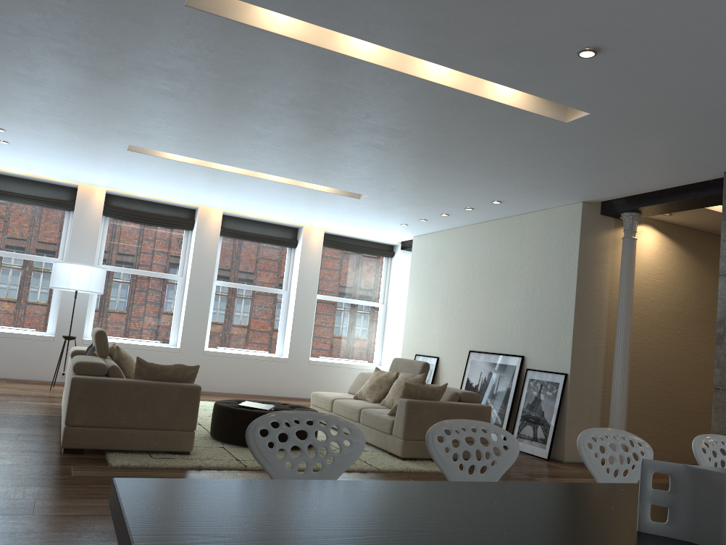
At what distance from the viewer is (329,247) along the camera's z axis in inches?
467

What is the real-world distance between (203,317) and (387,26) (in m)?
7.54

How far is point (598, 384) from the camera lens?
7.48 meters

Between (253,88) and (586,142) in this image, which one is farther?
(586,142)

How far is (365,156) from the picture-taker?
6.65 metres

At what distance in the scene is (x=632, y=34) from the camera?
12.0 feet

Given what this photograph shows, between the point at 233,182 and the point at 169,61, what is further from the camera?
the point at 233,182

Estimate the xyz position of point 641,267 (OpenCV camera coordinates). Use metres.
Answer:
(3.41, -0.06, 7.88)

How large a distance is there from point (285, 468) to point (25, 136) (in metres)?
6.71

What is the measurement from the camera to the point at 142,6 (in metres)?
3.97

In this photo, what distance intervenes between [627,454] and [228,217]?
30.1 ft

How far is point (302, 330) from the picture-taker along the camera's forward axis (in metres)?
11.2

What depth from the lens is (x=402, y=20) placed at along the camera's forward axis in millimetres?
3798

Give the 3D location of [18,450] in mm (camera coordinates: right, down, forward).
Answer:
(-2612, 1349, 4870)

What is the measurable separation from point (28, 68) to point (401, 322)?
26.6ft

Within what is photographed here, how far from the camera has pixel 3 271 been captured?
380 inches

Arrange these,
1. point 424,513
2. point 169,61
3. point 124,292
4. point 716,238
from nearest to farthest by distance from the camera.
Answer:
1. point 424,513
2. point 169,61
3. point 716,238
4. point 124,292

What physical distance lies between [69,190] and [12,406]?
4214mm

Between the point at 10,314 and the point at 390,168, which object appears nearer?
the point at 390,168

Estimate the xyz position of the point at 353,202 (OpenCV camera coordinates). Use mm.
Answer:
(-136, -973, 8946)

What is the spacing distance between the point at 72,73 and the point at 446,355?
253 inches

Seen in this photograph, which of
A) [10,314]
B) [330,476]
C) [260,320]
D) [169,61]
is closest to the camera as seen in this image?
[330,476]

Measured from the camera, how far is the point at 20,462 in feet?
14.8
